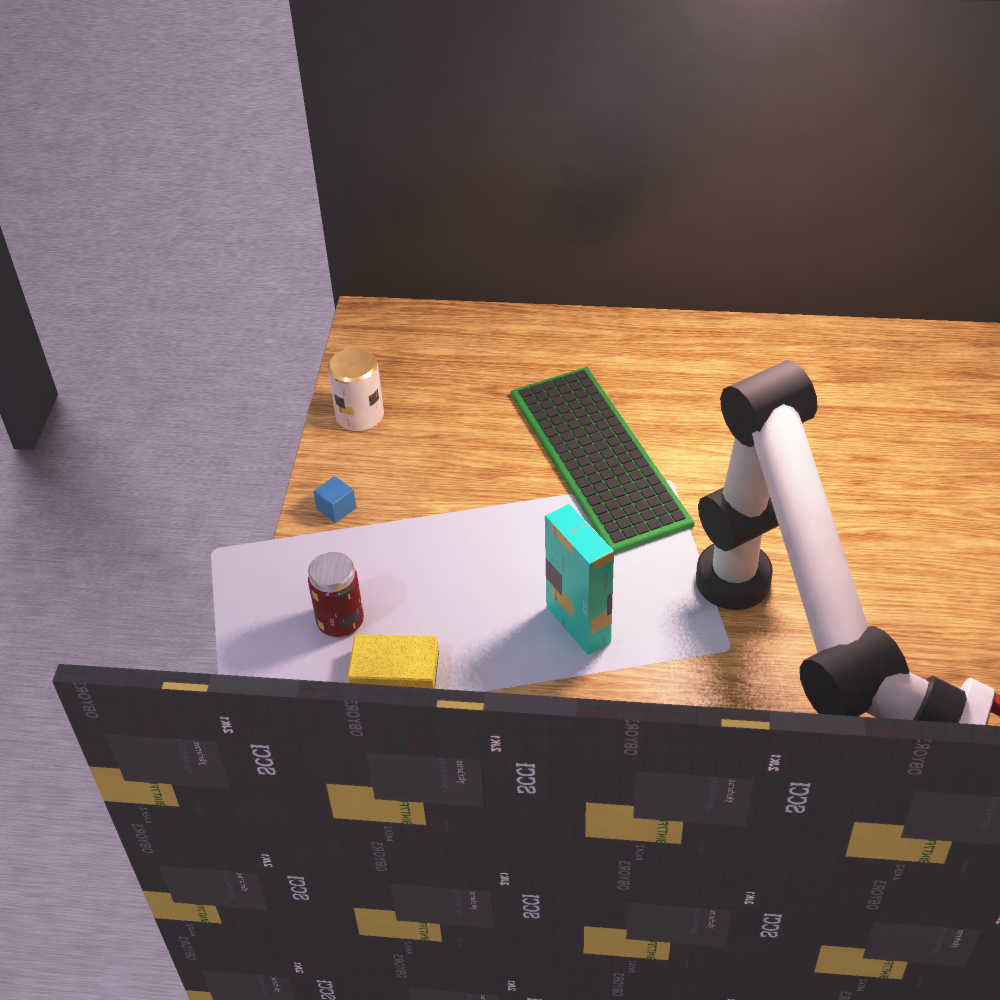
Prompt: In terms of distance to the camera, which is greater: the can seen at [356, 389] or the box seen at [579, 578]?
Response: Between the can seen at [356, 389] and the box seen at [579, 578], the one lying at greater depth is the can.

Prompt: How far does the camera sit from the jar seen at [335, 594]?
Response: The camera sees the jar seen at [335, 594] at a depth of 6.4ft.

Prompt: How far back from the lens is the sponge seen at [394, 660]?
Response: The distance from the camera to the sponge seen at [394, 660] is 6.4ft.

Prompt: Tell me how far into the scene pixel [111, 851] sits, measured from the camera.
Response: The camera is separated from pixel [111, 851] by 8.2ft.

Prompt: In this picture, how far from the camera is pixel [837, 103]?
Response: The depth of pixel [837, 103] is 7.0ft.

